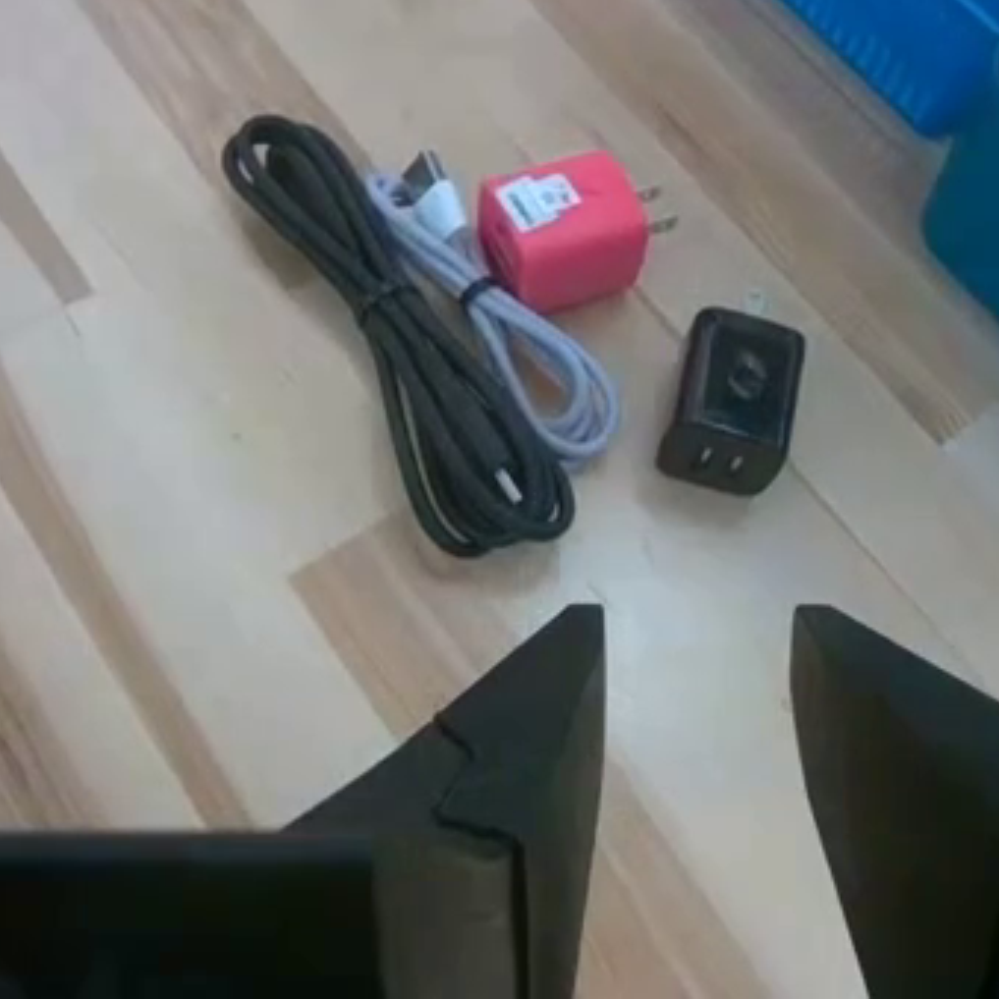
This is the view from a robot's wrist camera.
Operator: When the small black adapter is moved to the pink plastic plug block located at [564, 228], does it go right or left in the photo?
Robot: left
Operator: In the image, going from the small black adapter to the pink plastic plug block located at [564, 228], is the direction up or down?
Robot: up
